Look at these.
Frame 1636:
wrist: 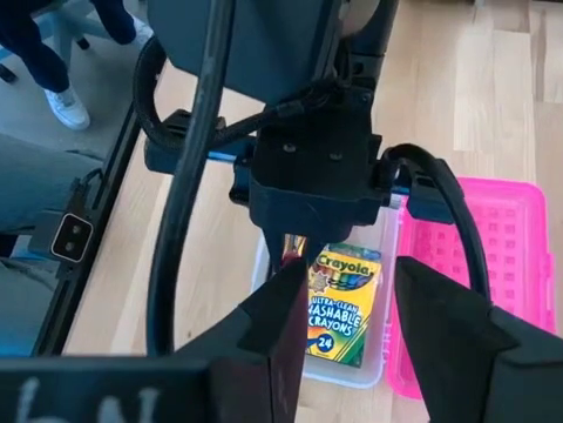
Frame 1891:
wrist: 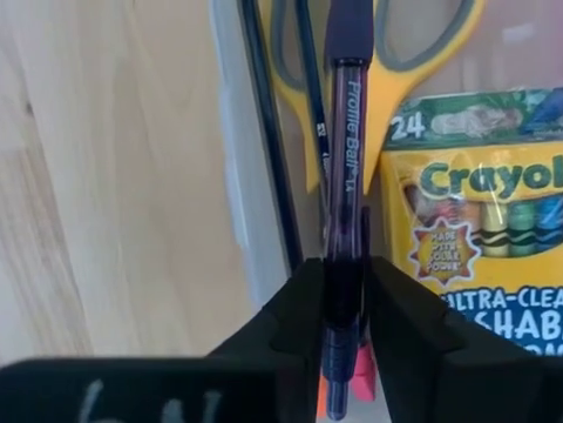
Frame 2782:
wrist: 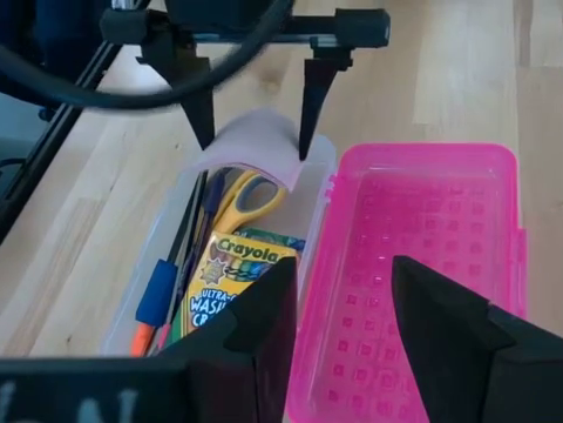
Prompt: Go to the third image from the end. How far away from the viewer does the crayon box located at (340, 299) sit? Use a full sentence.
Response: The range from the camera to the crayon box located at (340, 299) is 356 mm.

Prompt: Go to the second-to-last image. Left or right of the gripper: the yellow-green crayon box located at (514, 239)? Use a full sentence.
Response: Horizontally, the yellow-green crayon box located at (514, 239) is offset from the gripper to the right.

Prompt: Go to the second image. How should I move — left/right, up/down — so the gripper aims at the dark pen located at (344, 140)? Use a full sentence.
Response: For a straight-on approach to the dark pen located at (344, 140), shift the end effector 4 mm left and 40 mm up.

